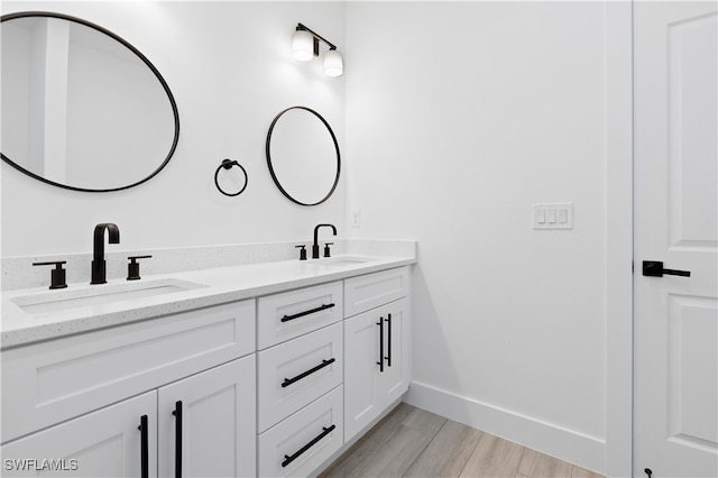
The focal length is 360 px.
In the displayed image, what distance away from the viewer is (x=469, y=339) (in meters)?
1.96

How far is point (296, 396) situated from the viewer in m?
1.32

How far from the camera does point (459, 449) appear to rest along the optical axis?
1.74 metres

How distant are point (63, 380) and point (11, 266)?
610mm

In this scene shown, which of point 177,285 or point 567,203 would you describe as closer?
point 177,285

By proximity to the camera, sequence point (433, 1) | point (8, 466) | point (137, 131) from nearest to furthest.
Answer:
point (8, 466)
point (137, 131)
point (433, 1)

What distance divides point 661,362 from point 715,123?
0.95 meters

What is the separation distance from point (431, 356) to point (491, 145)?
1.21m

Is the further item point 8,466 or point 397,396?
point 397,396

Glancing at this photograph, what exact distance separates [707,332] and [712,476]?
0.55 meters

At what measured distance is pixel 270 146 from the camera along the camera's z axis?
1959 millimetres

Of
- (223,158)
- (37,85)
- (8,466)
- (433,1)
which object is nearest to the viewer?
(8,466)

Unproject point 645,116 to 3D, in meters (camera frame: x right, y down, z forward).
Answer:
(1.18, -0.50, 1.49)

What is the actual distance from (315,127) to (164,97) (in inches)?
36.1

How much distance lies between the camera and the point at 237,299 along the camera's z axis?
3.67 ft

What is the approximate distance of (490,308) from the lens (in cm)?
189

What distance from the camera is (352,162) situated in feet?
7.90

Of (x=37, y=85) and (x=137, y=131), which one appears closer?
(x=37, y=85)

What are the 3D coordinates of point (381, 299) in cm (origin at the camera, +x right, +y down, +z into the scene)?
(12, 30, 183)

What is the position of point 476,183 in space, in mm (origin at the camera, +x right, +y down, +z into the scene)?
(621, -294, 1914)

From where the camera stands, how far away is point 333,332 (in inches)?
59.1

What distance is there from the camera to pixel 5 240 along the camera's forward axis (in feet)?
3.72

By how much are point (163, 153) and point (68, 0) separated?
56cm
